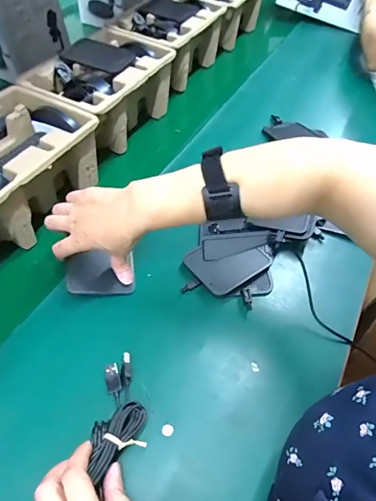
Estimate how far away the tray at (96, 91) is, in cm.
60.3
